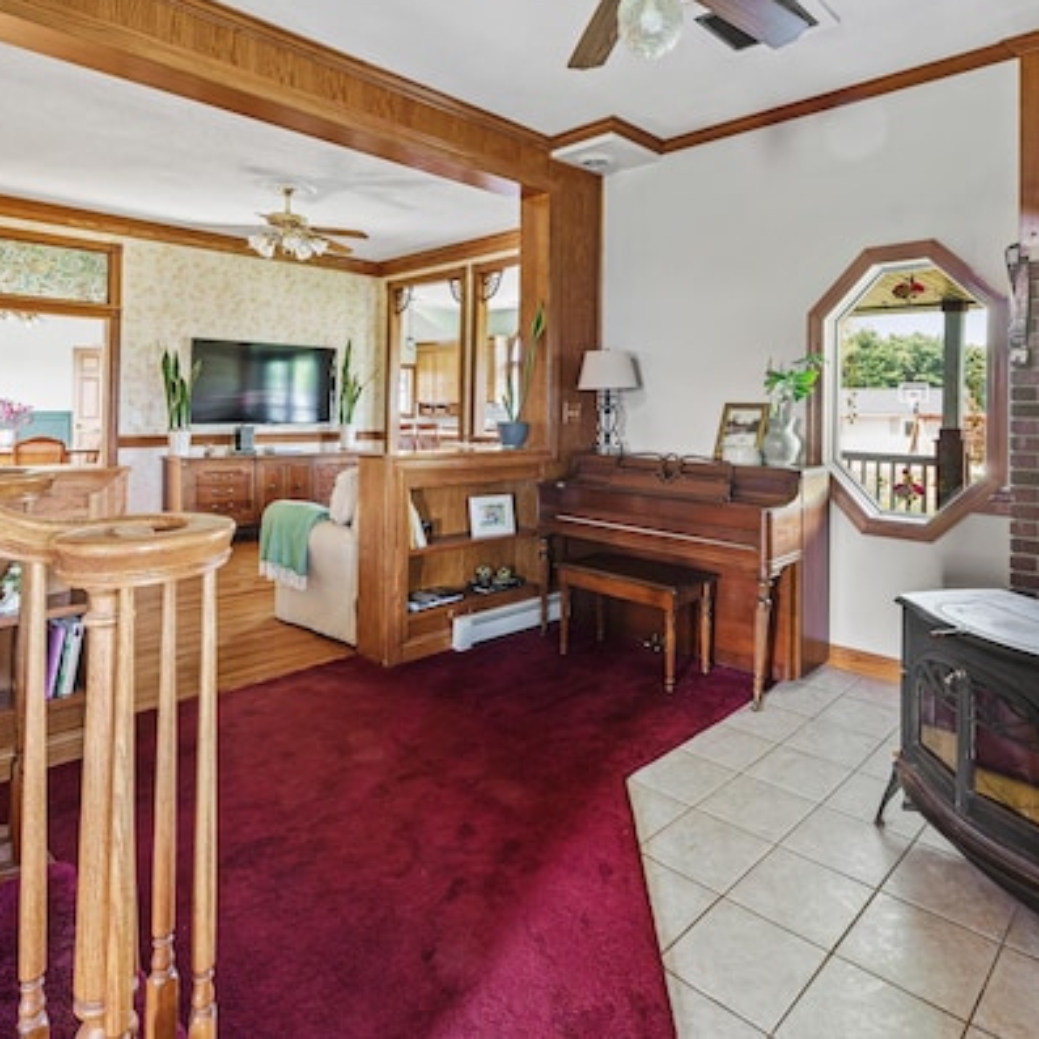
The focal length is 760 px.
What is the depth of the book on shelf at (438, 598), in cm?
393.9
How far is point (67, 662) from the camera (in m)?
2.727
